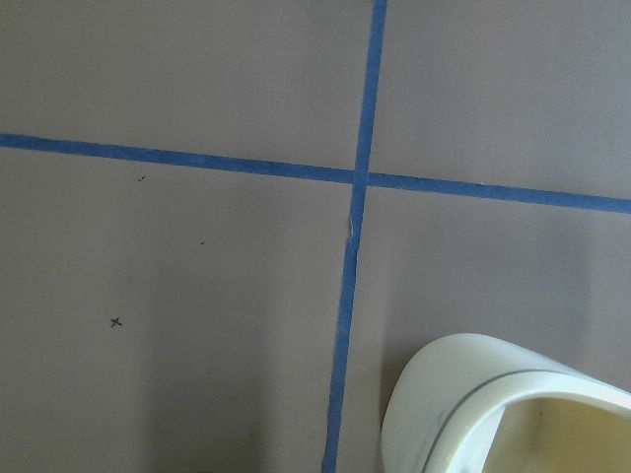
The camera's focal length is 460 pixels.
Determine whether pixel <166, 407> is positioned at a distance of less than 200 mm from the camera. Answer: No.
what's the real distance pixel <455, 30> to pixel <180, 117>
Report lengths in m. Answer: 0.212 m.
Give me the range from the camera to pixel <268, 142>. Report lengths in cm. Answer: 33.5 cm.
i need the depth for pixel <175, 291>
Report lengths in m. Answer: 0.334 m.
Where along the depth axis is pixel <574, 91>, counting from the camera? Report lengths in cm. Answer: 33.5 cm.
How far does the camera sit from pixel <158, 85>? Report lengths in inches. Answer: 13.2 in.
